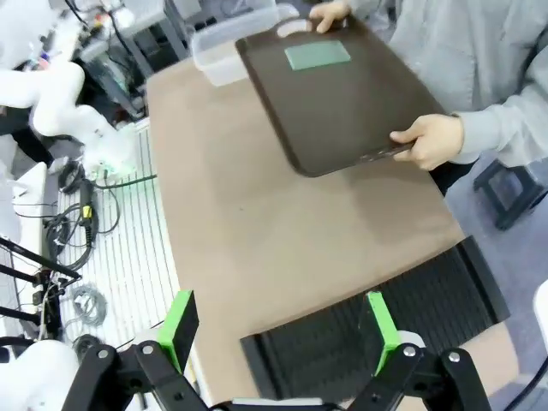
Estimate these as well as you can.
[request] is the camera less than 0.76 m away from pixel (406, 59)
[reply] yes
[request] In this picture, how far from the camera is pixel (506, 259)? Reply in plain English.
[reply] Estimated at 1.24 m.
[request] Give the 3D distance separating pixel (219, 278) and pixel (112, 103). Reply in plain English.
[reply] I get 2.32 m.
[request] What distance is pixel (514, 269) from the camera at? Reply in plain English.
[reply] It's roughly 1.21 m from the lens.
[request] Between pixel (475, 65) and pixel (485, 193), what's the distance? Reply in plain English.
[reply] Looks like 1.26 m.
[request] Estimate depth: pixel (112, 103). Reply in plain English.
[reply] Its depth is about 2.24 m.
[request] pixel (485, 193) further from lens than pixel (219, 278)
[reply] yes
[request] How far into the scene is pixel (475, 65), counting from the camera? Reply in plain English.
[reply] Somewhere near 0.39 m.
